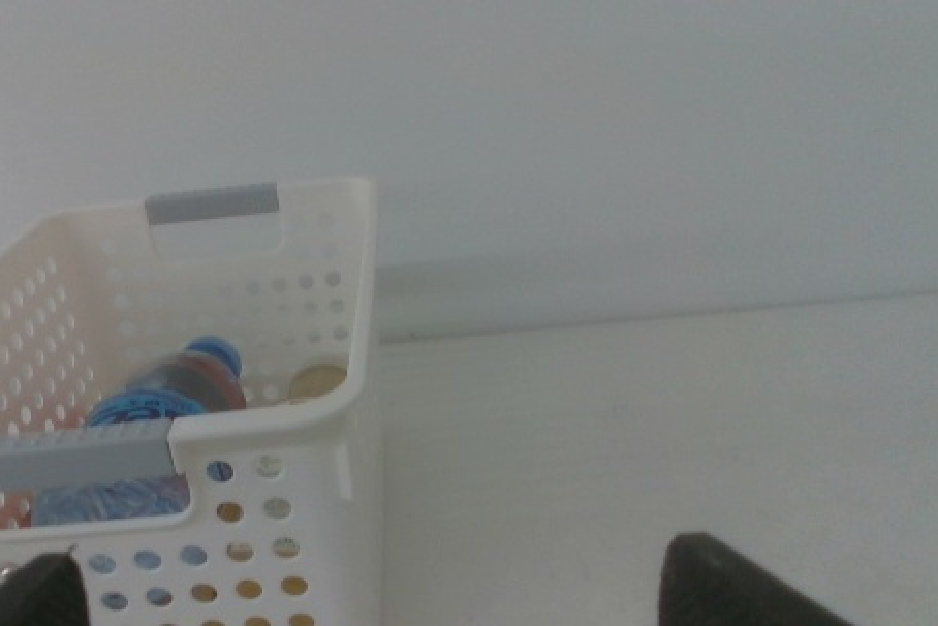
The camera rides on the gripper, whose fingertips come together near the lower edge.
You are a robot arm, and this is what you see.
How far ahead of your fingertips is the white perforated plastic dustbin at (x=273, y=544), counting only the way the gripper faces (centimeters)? 14.6 cm
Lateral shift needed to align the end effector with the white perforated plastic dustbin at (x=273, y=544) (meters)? left 0.026 m
